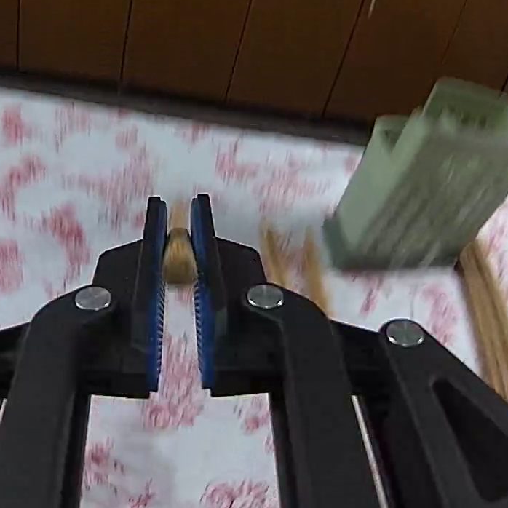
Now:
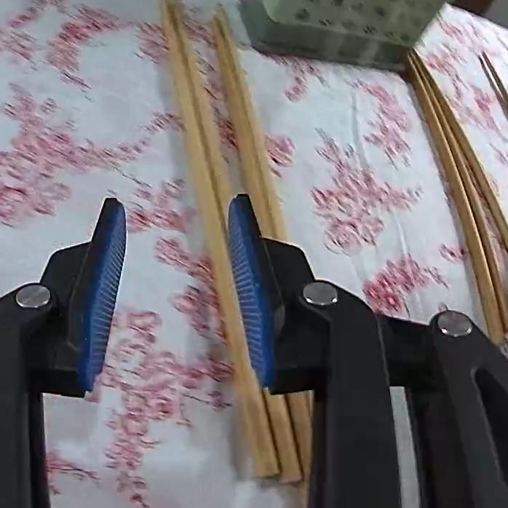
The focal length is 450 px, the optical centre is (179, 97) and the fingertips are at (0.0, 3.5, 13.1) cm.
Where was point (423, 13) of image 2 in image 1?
[474, 224]
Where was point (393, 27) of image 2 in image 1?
[450, 235]
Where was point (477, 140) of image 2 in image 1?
out of view
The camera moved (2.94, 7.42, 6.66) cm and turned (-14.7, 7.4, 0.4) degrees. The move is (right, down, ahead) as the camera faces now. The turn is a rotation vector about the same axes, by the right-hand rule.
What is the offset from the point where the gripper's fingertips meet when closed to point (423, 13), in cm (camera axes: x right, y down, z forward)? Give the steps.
Same point in image 1: (474, 224)
Lens distortion: too large to triangulate
Depth ~ 26.3 cm
Right of the camera ~ 16.2 cm
Down from the camera ~ -5.6 cm
Offset = (right, down, depth) - fingertips = (16.2, -5.6, 26.3) - (0.0, 3.5, 13.1) = (16.2, -9.1, 13.2) cm
Between the fingers? no
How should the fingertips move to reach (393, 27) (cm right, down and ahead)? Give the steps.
Same point in image 1: (450, 235)
Lens distortion: too large to triangulate
Depth ~ 26.8 cm
Right of the camera ~ 14.0 cm
Down from the camera ~ -4.6 cm
Offset = (right, down, depth) - fingertips = (14.0, -4.6, 26.8) - (0.0, 3.5, 13.1) = (14.0, -8.1, 13.7) cm
Between the fingers? no
